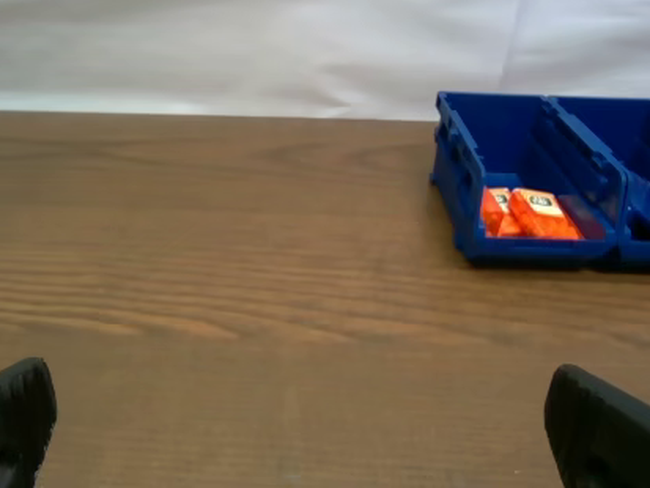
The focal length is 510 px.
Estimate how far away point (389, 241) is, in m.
0.405
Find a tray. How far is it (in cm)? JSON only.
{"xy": [537, 134], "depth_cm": 45.6}
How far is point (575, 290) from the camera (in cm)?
36.2
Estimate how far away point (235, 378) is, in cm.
29.2
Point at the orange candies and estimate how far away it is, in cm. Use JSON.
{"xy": [521, 213], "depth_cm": 38.4}
